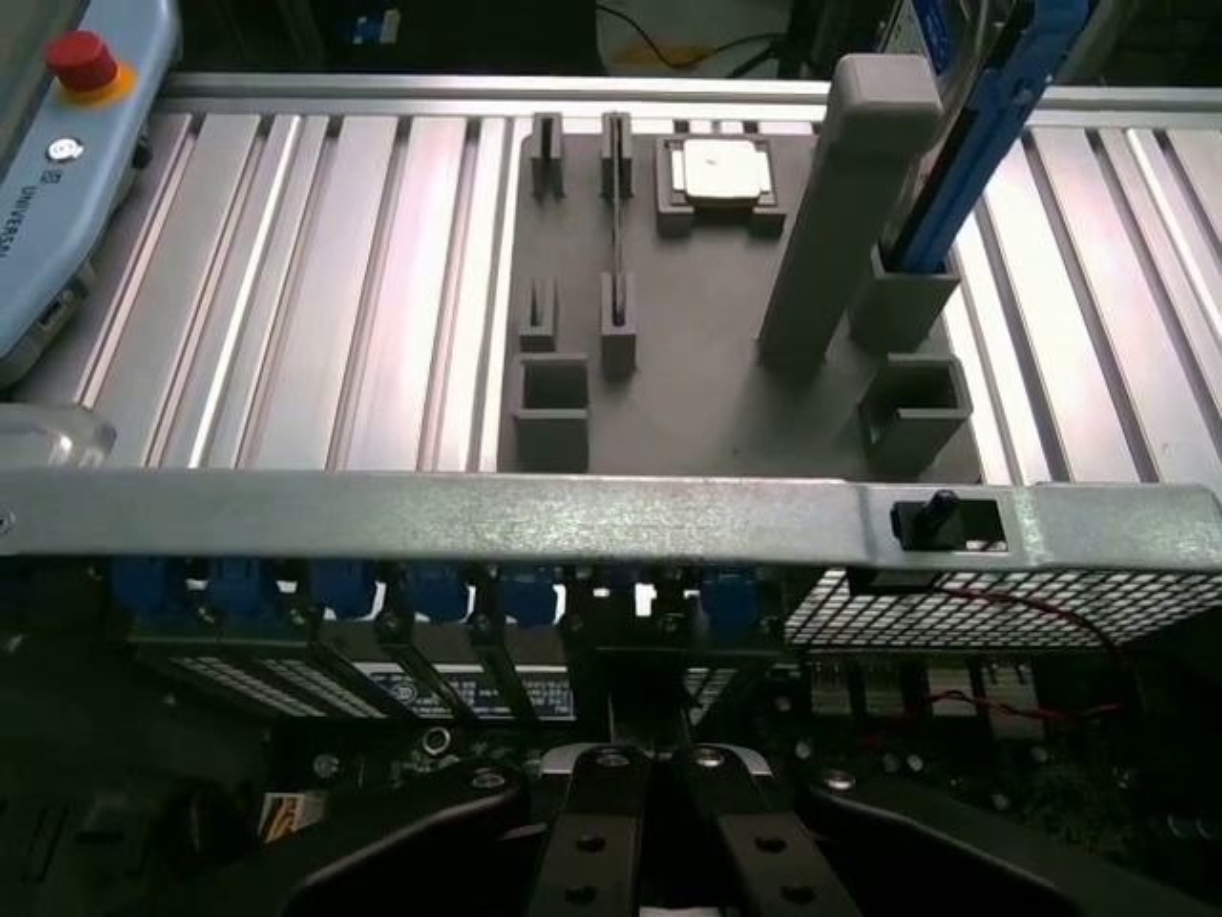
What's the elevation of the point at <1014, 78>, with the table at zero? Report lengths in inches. 5.2 inches
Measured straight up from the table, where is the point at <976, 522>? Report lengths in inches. 6.6 inches
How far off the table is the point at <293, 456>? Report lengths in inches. 0.0 inches
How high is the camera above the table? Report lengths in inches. 11.3 inches
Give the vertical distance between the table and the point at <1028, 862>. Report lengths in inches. 7.7 inches
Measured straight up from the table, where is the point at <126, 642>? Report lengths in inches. 4.8 inches
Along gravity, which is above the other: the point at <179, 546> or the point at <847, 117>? the point at <179, 546>
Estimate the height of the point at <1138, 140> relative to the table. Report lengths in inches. 0.0 inches
